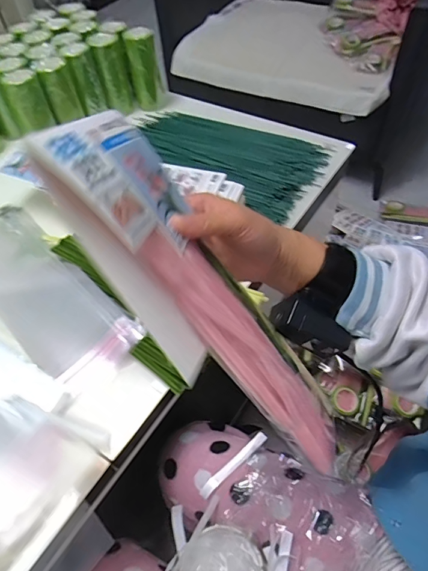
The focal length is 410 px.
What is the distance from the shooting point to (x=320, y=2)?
1.75 m

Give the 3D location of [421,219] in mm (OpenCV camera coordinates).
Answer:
(707, -225, 1400)

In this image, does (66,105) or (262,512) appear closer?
(262,512)

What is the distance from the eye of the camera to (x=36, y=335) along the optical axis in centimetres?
54.3

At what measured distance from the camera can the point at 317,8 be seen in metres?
1.71

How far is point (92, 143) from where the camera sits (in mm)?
247

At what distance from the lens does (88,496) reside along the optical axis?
0.44 m

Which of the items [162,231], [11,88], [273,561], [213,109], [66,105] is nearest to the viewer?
[162,231]

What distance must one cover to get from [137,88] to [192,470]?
768 millimetres

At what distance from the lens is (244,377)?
0.29m

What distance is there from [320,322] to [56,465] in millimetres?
369

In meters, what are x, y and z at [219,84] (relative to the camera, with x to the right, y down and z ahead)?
(0.022, -0.760, 1.550)

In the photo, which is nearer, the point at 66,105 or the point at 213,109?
the point at 66,105

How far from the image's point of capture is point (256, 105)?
1.44 metres

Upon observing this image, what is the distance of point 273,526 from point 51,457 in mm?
278

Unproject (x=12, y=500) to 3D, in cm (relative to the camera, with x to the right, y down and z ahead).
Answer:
(-22.4, 23.9, 45.7)

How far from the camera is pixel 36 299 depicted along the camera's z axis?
21.83 inches

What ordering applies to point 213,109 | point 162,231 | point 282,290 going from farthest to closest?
1. point 213,109
2. point 282,290
3. point 162,231

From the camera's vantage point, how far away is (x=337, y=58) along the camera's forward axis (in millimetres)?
1337

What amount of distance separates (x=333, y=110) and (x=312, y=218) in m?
0.36

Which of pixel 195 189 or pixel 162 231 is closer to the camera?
pixel 162 231

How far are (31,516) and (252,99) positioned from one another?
4.571 ft

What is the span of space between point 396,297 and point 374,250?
51 millimetres
